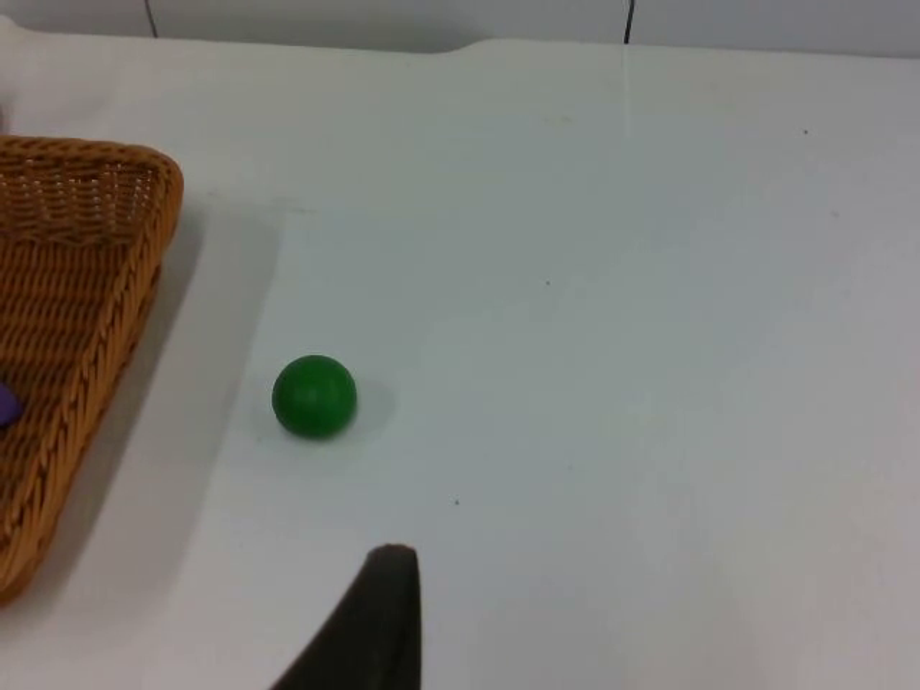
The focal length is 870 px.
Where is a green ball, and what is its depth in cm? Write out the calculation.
Location: (312, 397)
Opposite edges: (272, 397), (357, 397)
Size in pixels = 357 − 272 = 85 px
True size ≈ 4.4 cm
Depth = focal length × true size / size in pixels = 870 × 4.4 / 85 = 45.0 cm
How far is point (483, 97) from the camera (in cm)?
69.7
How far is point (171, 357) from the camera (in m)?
0.513
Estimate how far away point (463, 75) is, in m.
0.718
